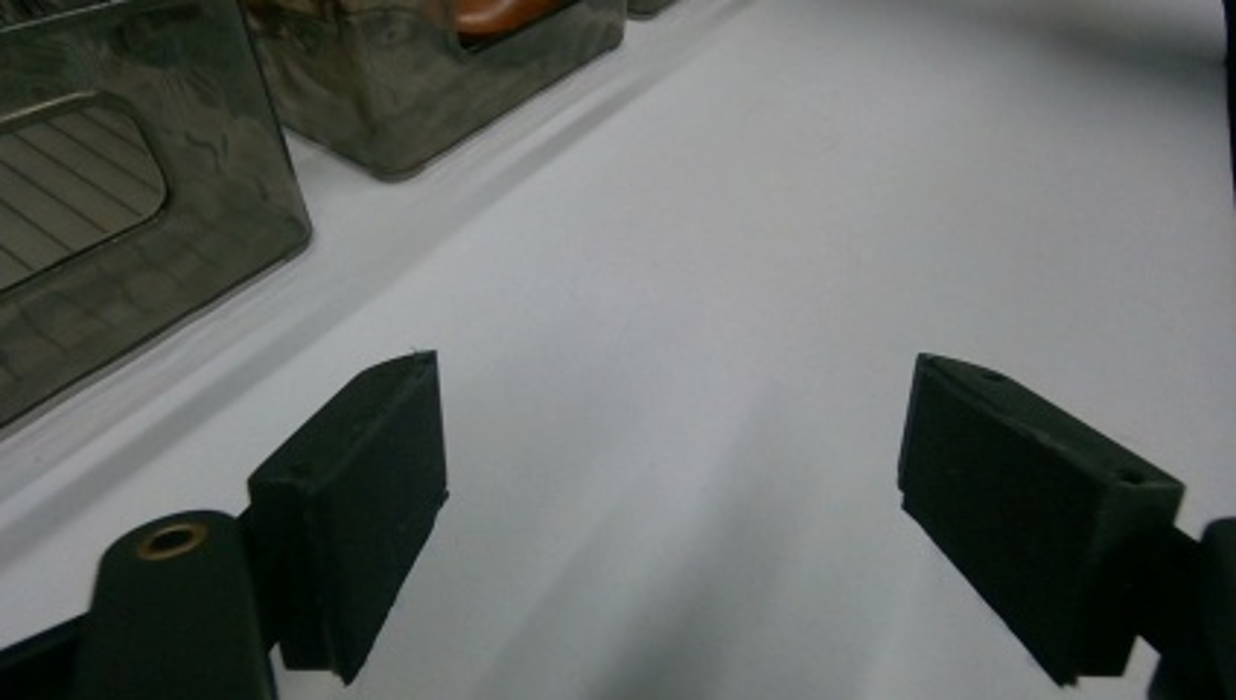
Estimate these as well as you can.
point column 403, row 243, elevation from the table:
0.0 centimetres
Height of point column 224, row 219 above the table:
2.3 centimetres
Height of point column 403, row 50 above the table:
4.3 centimetres
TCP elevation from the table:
4.5 centimetres
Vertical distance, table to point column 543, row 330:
0.0 centimetres
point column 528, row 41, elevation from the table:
2.6 centimetres
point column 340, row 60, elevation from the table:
4.1 centimetres
